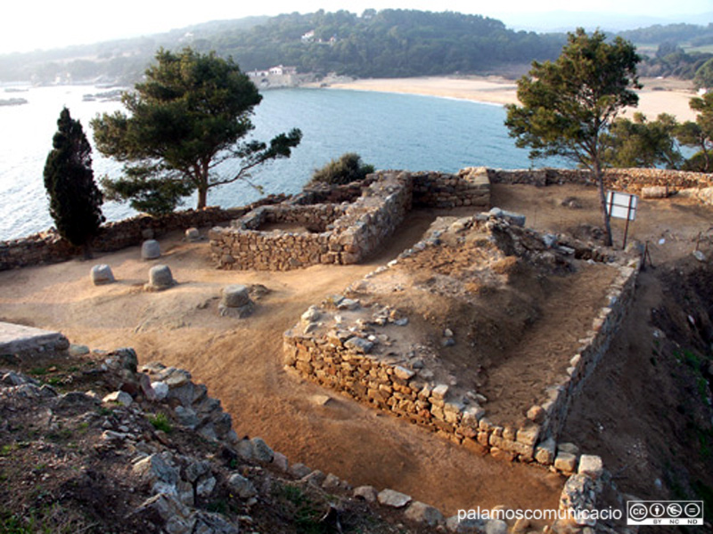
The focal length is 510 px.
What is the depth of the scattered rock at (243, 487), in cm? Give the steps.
Endpoints: (227, 477), (256, 495)
True size ≈ 30.5 cm
Apparent size = √((256 - 227)² + (495 - 477)²) = 34 px
Distance from the camera = focal length · true size / apparent size = 510 · 30.5 / 34 = 457.5 cm
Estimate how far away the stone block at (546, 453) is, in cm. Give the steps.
Endpoints: (549, 437), (548, 465)
True size ≈ 36.5 cm
Apparent size = √((549 - 548)² + (465 - 437)²) = 28 px
Distance from the camera = focal length · true size / apparent size = 510 · 36.5 / 28 = 664.8 cm
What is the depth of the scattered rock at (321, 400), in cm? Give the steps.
Endpoints: (310, 398), (330, 400)
True size ≈ 33.6 cm
Apparent size = √((330 - 310)² + (400 - 398)²) = 20 px
Distance from the camera = focal length · true size / apparent size = 510 · 33.6 / 20 = 856.8 cm
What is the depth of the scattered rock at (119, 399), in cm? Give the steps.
Endpoints: (103, 397), (132, 403)
True size ≈ 32.5 cm
Apparent size = √((132 - 103)² + (403 - 397)²) = 30 px
Distance from the camera = focal length · true size / apparent size = 510 · 32.5 / 30 = 552.5 cm
